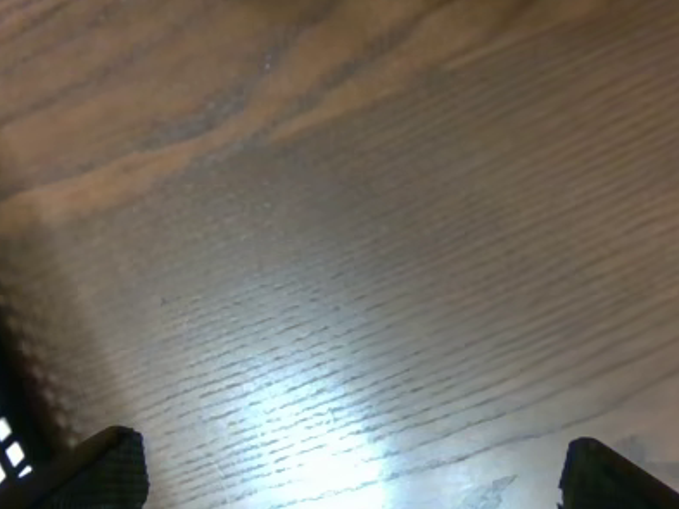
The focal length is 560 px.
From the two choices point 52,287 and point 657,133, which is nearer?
point 657,133

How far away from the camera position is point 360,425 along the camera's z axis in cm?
25.5

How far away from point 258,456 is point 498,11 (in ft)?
0.714

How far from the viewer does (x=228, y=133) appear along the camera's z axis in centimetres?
23.0

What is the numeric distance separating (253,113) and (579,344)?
0.171 meters

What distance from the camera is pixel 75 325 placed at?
0.820ft

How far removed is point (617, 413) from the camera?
0.249 meters

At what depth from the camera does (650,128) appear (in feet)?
0.731

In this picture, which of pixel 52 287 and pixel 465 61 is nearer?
pixel 465 61

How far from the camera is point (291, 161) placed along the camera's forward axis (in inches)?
9.10

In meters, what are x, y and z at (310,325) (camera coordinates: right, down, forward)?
(-0.013, 0.031, 0.246)

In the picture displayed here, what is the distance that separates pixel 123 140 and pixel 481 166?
0.481 feet

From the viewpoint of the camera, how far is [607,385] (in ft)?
0.809

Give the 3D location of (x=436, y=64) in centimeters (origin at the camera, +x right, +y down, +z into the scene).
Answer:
(3.8, -7.4, 22.1)

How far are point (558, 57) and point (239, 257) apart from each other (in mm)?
152

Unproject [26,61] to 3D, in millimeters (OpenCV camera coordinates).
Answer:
(-124, -77, 226)

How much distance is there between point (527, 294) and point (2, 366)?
0.233 metres

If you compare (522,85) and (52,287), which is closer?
(522,85)

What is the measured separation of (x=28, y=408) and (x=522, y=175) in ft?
0.797

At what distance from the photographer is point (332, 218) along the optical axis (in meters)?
0.236

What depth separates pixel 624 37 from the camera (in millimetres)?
216
